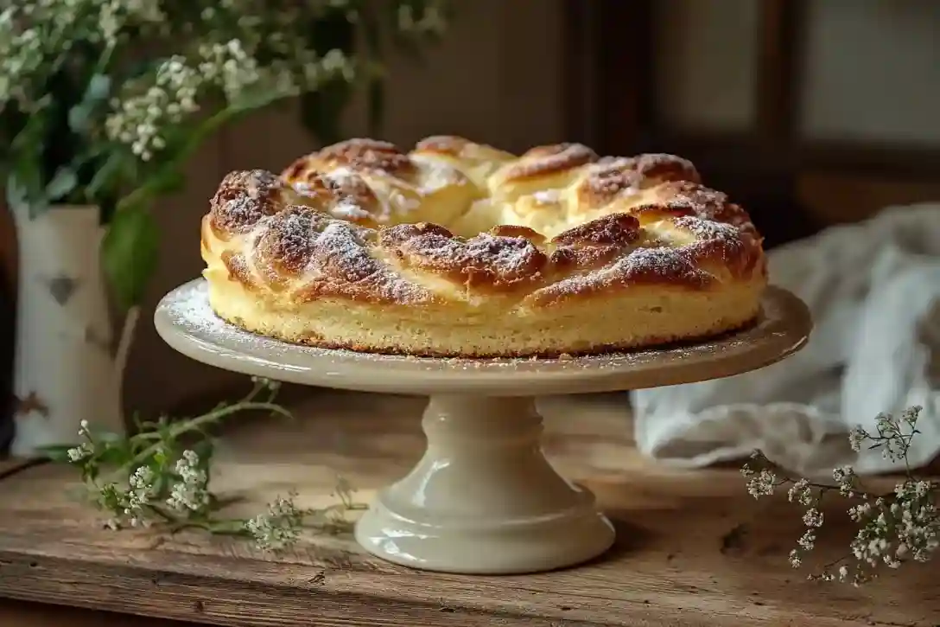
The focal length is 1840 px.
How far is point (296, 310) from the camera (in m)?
0.825
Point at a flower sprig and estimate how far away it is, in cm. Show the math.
Pixel: (185, 476)
Edge pixels: (47, 451), (363, 508)
Apparent size = √((363 − 47)² + (508 − 451)²) = 321 px
Actual size ≈ 16.3 cm
Distance from the camera = focal length × actual size ÷ apparent size = 1840 × 16.3 ÷ 321 = 93.4 cm
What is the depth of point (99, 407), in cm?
104.7
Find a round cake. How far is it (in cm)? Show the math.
Pixel: (479, 250)
Edge pixels: (201, 245), (760, 254)
Apparent size = √((760 − 201)² + (254 − 245)²) = 559 px
Actual size ≈ 25.4 cm
Distance from the camera = focal length × actual size ÷ apparent size = 1840 × 25.4 ÷ 559 = 83.6 cm
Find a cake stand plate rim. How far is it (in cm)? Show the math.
Pixel: (479, 378)
Edge pixels: (163, 340), (798, 349)
Apparent size = √((798 − 163)² + (349 − 340)²) = 635 px
Actual size ≈ 27.7 cm
Distance from the camera = focal length × actual size ÷ apparent size = 1840 × 27.7 ÷ 635 = 80.3 cm
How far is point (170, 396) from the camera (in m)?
1.198
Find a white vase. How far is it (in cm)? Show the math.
Pixel: (63, 331)
Edge pixels: (61, 205), (63, 443)
Apparent size = √((63 − 61)² + (443 − 205)²) = 238 px
Actual size ≈ 13.3 cm
Distance from the camera = focal length × actual size ÷ apparent size = 1840 × 13.3 ÷ 238 = 102.8 cm
